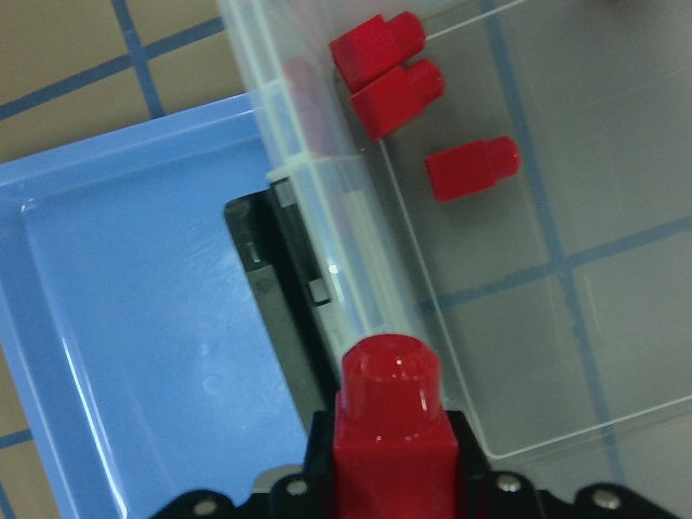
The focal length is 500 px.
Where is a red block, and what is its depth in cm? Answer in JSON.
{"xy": [378, 45], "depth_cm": 30.8}
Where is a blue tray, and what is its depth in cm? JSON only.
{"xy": [155, 394], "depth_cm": 39.3}
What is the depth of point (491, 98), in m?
0.344
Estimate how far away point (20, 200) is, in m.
0.368
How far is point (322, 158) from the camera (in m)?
0.211
